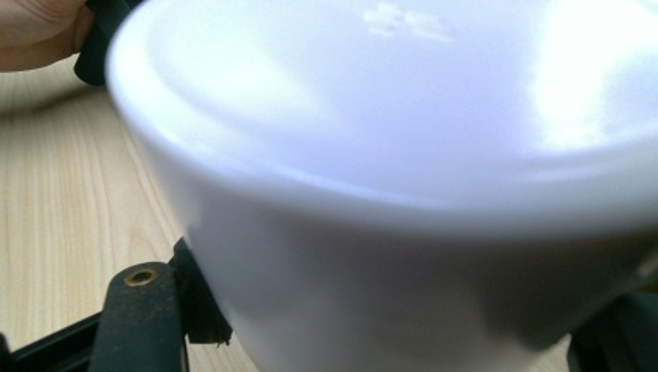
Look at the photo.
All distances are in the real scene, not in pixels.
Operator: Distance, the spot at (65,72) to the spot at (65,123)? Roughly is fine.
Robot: 8 centimetres
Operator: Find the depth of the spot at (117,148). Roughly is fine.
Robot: 21 centimetres
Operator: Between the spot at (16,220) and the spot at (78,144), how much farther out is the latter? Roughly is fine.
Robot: 4 centimetres
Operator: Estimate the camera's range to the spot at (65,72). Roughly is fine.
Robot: 27 centimetres
